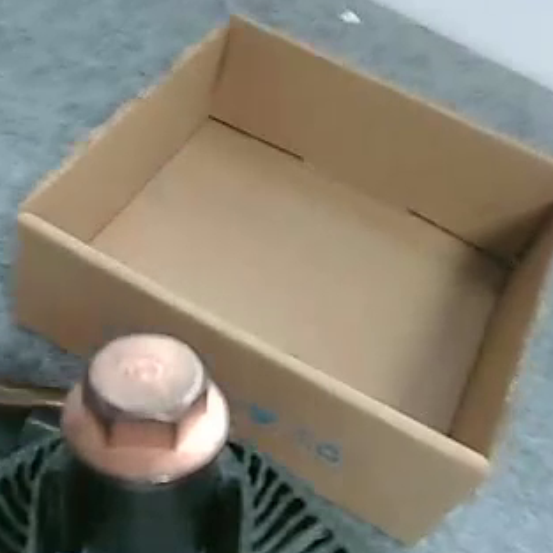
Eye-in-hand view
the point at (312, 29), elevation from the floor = 0.0 cm
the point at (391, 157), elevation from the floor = 2.5 cm
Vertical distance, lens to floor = 22.4 cm
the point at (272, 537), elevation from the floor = 13.3 cm
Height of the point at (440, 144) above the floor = 4.0 cm
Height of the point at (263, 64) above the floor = 3.9 cm
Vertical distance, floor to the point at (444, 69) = 0.0 cm
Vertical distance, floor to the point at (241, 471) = 12.6 cm
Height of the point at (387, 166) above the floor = 2.0 cm
